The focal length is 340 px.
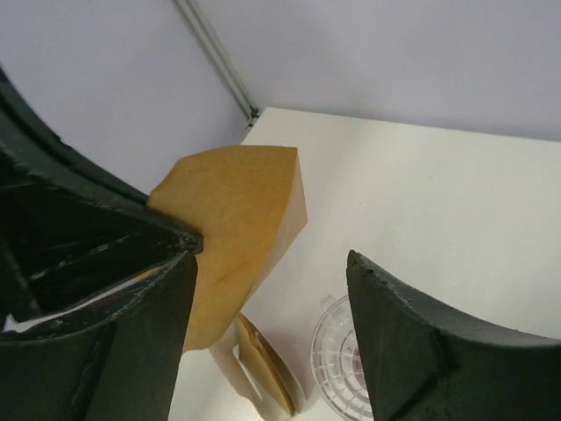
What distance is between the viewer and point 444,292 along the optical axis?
467 mm

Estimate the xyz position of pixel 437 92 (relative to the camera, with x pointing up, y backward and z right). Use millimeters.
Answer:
(199, -562, 260)

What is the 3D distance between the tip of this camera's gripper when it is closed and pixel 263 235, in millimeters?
15

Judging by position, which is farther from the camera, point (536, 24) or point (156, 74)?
point (156, 74)

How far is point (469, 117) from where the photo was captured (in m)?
0.572

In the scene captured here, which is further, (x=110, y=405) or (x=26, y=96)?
(x=26, y=96)

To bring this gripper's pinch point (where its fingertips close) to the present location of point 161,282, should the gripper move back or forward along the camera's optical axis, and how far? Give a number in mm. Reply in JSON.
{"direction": "back", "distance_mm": 45}

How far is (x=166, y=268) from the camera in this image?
119 millimetres

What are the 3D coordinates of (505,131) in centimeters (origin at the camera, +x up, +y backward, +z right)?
(13.5, -55.7, 36.9)

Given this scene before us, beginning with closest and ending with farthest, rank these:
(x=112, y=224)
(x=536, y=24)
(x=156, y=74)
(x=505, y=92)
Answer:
(x=112, y=224)
(x=536, y=24)
(x=505, y=92)
(x=156, y=74)

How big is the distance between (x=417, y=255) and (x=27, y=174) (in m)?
0.493

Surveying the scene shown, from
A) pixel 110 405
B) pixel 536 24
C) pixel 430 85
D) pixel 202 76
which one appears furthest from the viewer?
pixel 202 76

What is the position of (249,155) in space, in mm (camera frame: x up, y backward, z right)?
(24, -144, -13)

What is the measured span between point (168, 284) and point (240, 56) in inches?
28.80

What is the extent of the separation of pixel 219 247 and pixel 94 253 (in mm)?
57

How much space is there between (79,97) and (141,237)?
1.766ft

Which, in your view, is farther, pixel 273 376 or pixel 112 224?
pixel 273 376

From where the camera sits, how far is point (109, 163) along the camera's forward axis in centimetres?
65.0

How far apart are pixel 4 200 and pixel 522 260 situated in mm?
537

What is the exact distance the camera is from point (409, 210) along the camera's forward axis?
0.549 m

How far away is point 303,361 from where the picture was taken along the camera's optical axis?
19.30 inches

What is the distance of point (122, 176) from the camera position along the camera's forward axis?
26.71 inches

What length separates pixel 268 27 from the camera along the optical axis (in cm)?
63.1

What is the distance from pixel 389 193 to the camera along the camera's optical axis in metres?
0.581

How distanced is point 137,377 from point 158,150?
0.701 m

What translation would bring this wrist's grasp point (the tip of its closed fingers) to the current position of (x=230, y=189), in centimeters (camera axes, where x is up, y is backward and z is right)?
(3.1, -0.7, -1.9)

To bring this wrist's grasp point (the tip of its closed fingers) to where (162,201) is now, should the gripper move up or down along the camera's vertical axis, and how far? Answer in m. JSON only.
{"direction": "up", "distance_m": 0.026}
